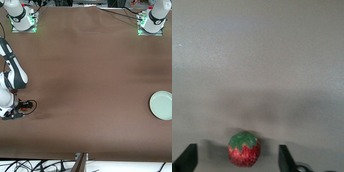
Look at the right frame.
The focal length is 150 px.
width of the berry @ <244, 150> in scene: 32 mm
